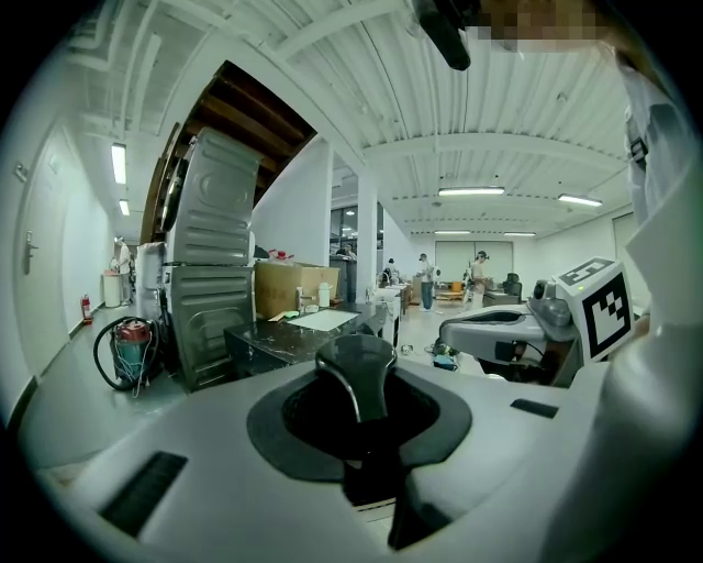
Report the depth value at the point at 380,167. 2.61 m.
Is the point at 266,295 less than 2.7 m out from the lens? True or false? True.
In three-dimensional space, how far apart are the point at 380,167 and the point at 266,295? 2.77 m.
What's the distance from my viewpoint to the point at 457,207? 3.82 m.
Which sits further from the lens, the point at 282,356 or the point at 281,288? The point at 281,288.
